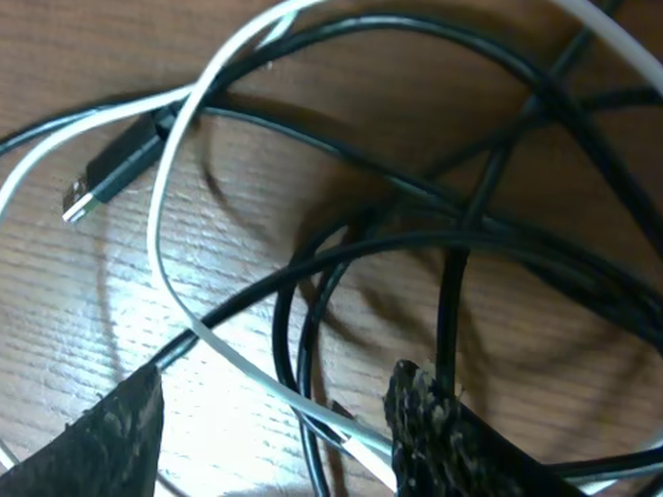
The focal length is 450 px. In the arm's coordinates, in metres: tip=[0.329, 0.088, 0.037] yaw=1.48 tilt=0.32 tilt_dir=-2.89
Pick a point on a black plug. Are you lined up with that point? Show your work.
Black plug: pixel (113, 164)
Spot straight below the gripper: (284, 341)
Offset right in the image ~ -0.053 m
Offset up in the image ~ 0.053 m
Image right, in the arm's axes = (cos(yaw), sin(yaw)) = (cos(1.48), sin(1.48)) = (0.091, 0.996)
Image up, in the arm's axes = (-sin(yaw), cos(yaw)) = (-0.996, 0.091)
Move = offset right * image right + offset up * image up = -0.053 * (0.091, 0.996) + 0.053 * (-0.996, 0.091) = (-0.058, -0.048) m
Goal = tip + move = (0.329, 0.088) + (-0.058, -0.048) = (0.271, 0.040) m
Length of the move = sqrt((-0.058)**2 + (-0.048)**2) = 0.075 m
Lined up (within 0.02 m)? 0.075 >= 0.02, so no
